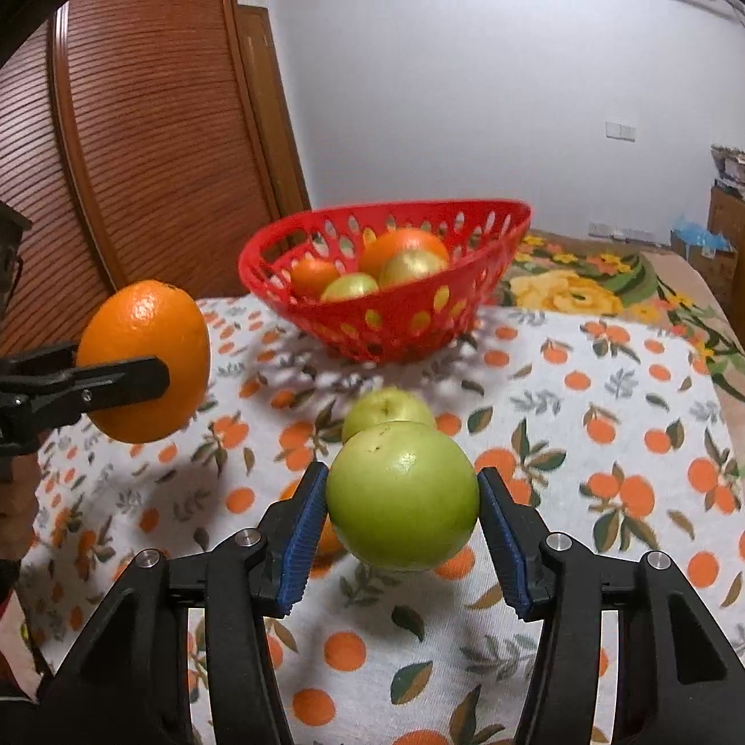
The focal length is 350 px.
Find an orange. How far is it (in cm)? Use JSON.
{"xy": [311, 275], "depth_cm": 29.6}
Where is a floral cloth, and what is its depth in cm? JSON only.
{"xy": [651, 288], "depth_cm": 82.5}
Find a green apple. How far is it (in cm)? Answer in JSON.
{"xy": [400, 487], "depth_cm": 9.7}
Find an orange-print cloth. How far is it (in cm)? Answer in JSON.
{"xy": [578, 407], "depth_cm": 22.0}
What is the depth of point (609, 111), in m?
1.204
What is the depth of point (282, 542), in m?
0.077
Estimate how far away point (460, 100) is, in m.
1.472
